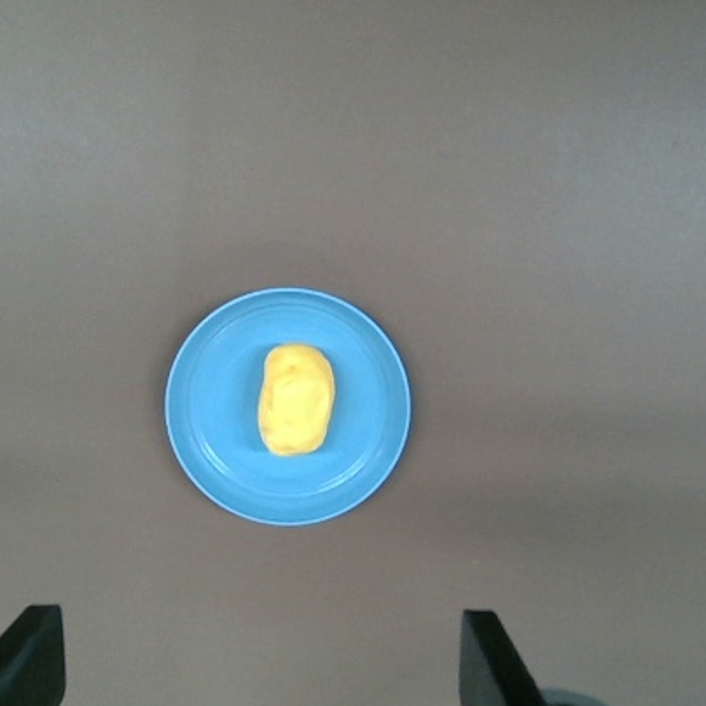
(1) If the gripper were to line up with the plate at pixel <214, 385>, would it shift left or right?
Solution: left
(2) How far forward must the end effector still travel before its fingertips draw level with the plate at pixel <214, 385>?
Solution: 40.0 cm
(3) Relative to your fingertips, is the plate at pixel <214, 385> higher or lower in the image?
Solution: higher
